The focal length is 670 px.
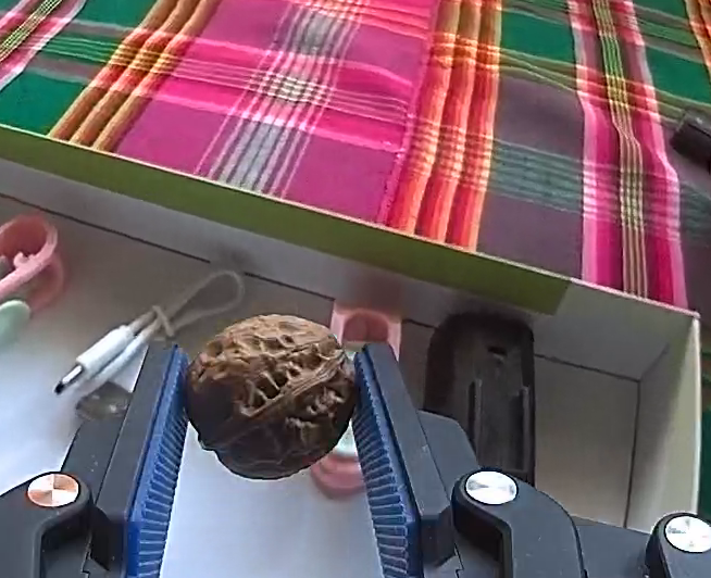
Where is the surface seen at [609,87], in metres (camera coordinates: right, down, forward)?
(0.114, -0.084, 0.271)

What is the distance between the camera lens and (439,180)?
22.8cm

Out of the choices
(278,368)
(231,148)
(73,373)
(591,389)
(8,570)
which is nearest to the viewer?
(8,570)

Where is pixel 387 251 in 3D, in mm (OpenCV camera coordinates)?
(8, -10, 173)

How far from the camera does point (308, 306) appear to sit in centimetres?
19.2

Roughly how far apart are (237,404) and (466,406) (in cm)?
6.8

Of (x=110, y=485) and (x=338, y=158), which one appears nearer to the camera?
(x=110, y=485)

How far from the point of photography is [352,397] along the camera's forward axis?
0.375 feet

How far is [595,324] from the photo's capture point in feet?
0.562

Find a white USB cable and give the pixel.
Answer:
(149,330)

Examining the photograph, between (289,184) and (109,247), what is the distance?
0.063 meters

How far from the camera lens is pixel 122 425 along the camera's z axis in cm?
9.4

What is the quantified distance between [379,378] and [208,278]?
8.8cm

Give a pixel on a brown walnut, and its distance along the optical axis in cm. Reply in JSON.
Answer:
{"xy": [269, 392], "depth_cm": 10.7}

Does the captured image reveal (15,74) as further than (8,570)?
Yes

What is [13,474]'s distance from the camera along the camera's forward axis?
15.4 cm

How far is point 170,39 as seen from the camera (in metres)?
0.263

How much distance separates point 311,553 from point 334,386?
2.49 inches

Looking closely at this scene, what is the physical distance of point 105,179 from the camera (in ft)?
0.596
